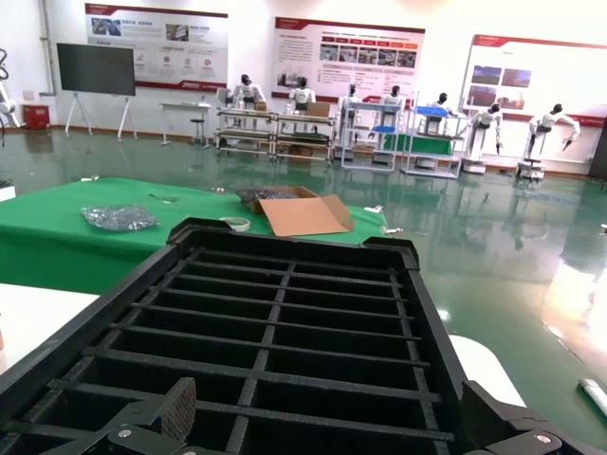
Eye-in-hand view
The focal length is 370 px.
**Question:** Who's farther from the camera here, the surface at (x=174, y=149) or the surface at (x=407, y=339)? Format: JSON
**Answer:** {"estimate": "surface at (x=174, y=149)"}

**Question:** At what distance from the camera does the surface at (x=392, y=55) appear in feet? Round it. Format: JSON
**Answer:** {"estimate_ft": 21}

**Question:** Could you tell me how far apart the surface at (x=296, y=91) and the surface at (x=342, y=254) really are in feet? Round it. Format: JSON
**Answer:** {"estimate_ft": 21}

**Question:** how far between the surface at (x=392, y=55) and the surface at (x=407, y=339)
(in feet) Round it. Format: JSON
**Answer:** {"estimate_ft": 23}

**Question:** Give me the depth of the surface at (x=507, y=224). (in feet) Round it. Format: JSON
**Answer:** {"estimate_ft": 14}

